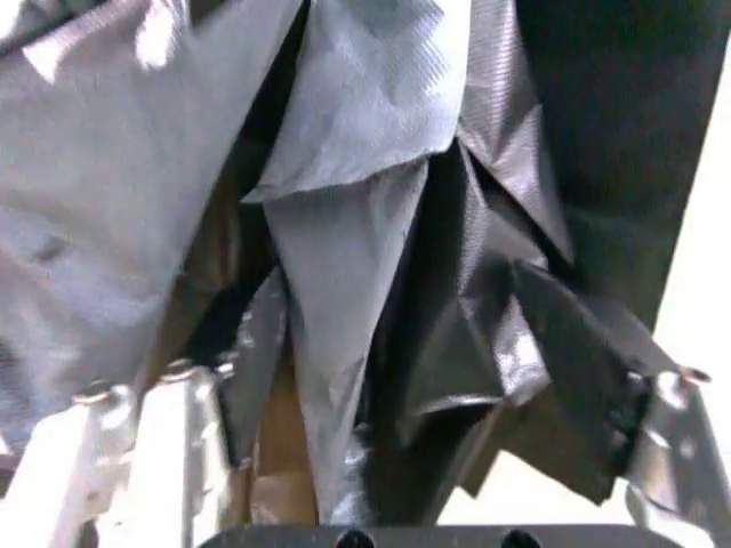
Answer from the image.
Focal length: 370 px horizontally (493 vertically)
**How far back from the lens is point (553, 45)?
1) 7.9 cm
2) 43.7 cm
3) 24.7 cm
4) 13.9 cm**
4)

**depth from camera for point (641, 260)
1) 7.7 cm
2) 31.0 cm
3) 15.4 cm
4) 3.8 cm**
3)

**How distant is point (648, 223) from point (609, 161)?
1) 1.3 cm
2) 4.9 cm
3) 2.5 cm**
3)

